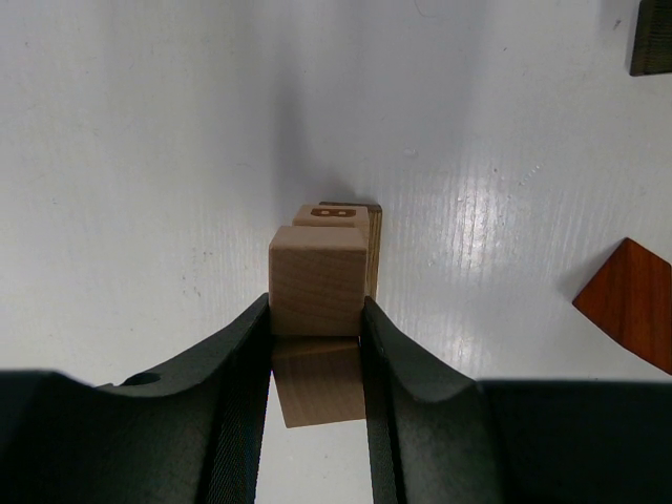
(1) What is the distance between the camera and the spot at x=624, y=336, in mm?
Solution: Approx. 175 millimetres.
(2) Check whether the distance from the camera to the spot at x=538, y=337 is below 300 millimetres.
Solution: Yes.
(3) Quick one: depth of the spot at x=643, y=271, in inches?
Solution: Approx. 7.6 inches.
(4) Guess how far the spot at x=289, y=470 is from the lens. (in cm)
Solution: Approx. 25.2 centimetres.
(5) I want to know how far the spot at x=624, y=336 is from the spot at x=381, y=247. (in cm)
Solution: Approx. 11.2 centimetres.
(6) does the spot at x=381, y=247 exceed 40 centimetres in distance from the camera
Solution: No.
